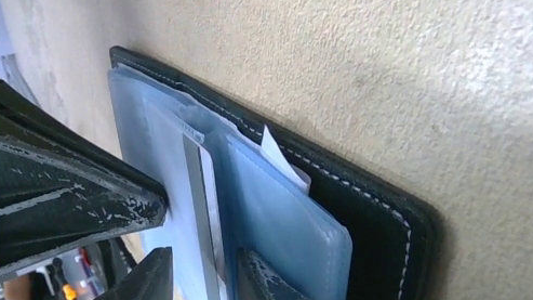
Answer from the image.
Q: Looking at the image, is the card holder at (389, 220) situated on the gripper's left or right?
A: right
